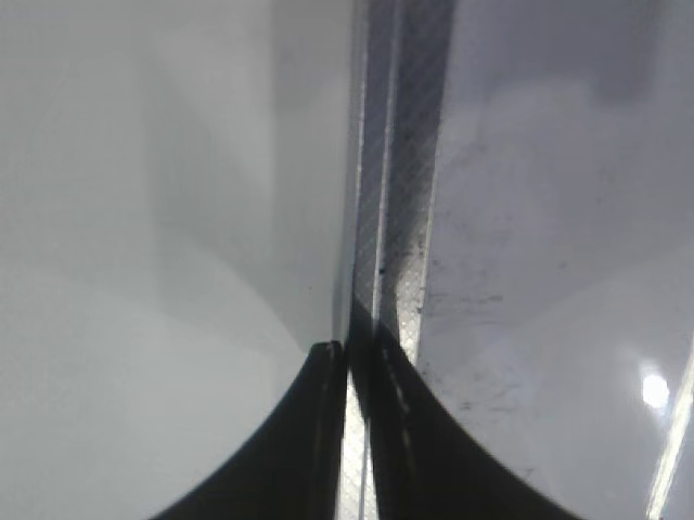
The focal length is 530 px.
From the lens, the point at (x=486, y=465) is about 73 mm away.
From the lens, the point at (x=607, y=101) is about 105 mm away.
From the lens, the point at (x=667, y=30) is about 101 mm away.
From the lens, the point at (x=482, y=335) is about 122 mm away.
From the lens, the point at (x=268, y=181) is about 111 mm away.
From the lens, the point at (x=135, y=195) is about 110 mm away.
